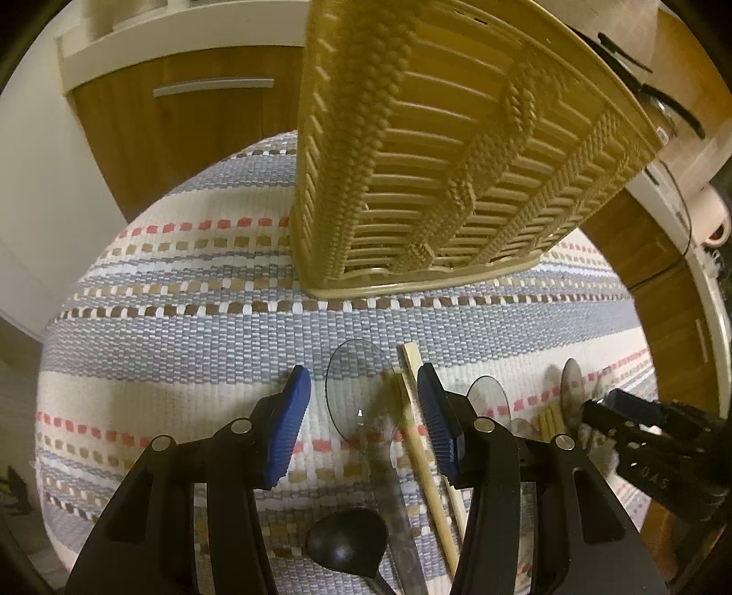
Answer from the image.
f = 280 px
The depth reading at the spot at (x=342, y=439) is 12.2cm.
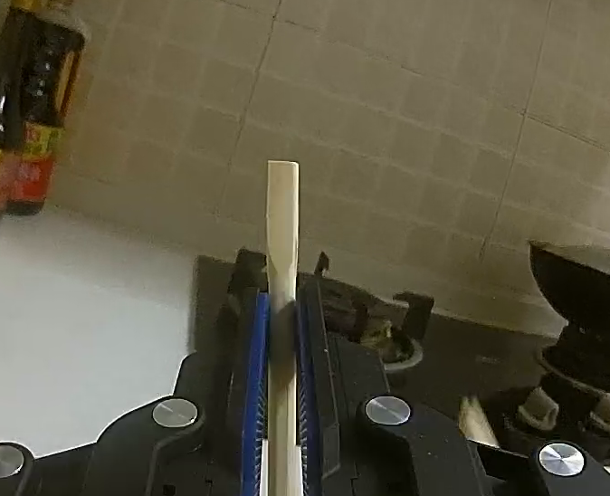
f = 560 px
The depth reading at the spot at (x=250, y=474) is 7.3cm.
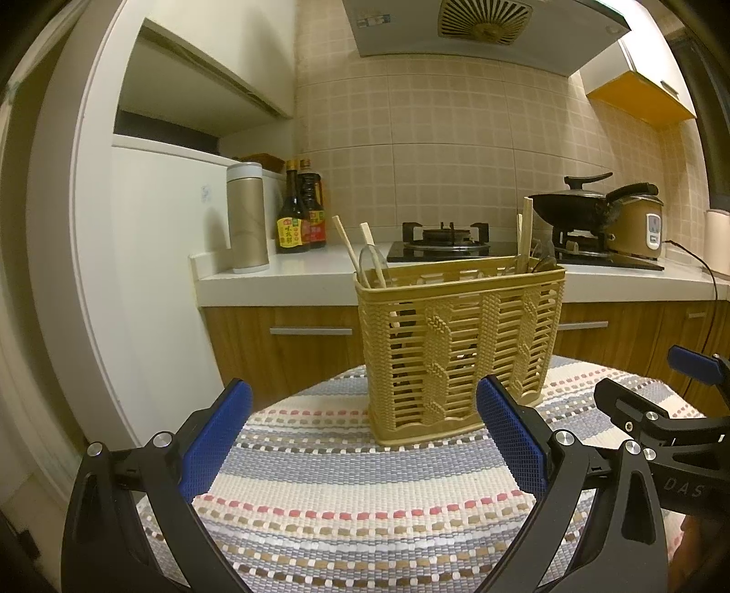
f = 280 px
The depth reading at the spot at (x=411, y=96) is 80.6cm.
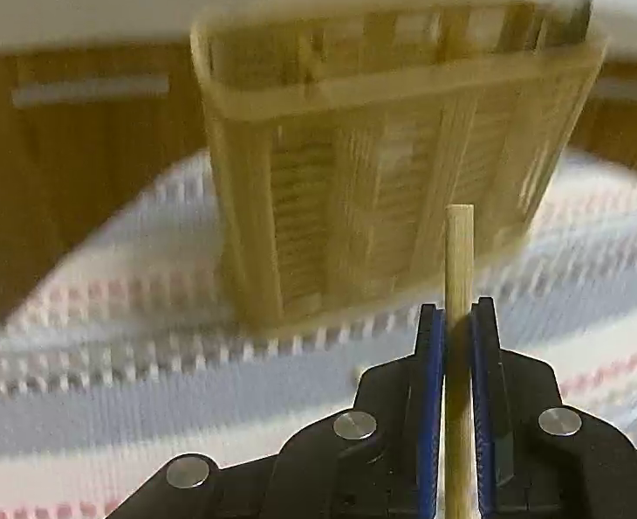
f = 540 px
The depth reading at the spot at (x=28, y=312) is 28.3cm.
